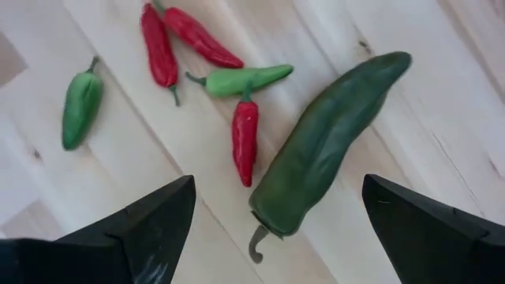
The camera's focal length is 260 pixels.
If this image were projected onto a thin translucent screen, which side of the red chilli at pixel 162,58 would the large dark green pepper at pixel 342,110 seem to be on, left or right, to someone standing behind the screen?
left

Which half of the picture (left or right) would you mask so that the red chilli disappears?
left

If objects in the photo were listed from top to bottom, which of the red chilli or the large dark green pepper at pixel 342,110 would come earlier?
the red chilli

